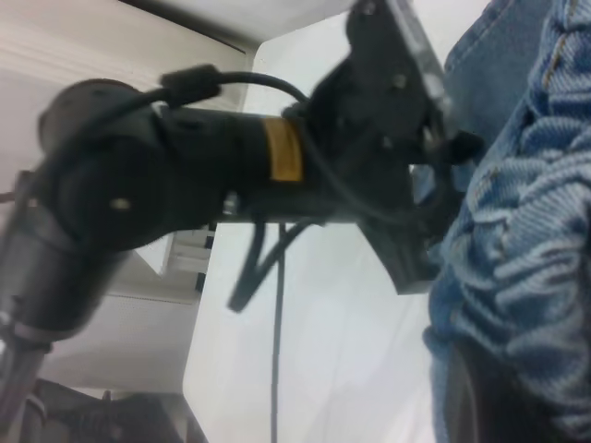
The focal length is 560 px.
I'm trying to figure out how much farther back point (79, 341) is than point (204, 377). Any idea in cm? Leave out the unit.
229.3
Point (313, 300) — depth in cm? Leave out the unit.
61.0
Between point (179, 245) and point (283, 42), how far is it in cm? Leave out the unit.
116.9
